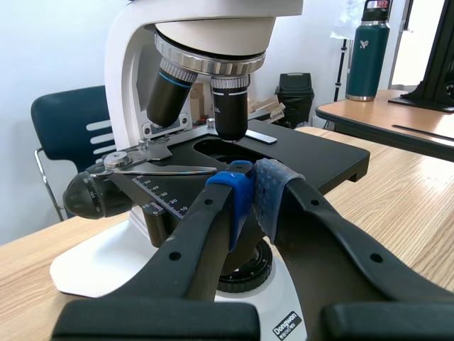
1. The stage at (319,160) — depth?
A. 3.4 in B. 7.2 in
B. 7.2 in
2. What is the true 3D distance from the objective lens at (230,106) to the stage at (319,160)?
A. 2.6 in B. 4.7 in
A. 2.6 in
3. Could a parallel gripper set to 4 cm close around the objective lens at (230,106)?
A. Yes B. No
A. Yes
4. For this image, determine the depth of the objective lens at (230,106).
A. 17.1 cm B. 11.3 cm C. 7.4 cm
A. 17.1 cm
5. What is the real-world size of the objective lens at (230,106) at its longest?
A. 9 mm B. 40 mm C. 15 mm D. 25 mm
B. 40 mm
